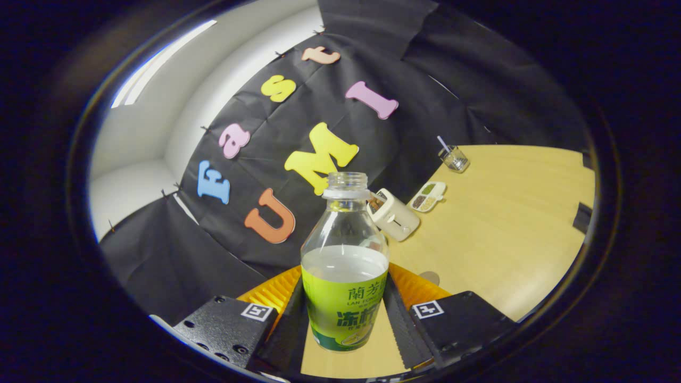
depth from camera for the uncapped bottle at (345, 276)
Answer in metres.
0.09 metres
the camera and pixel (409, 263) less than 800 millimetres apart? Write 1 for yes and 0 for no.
1
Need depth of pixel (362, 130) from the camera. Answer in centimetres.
81 centimetres
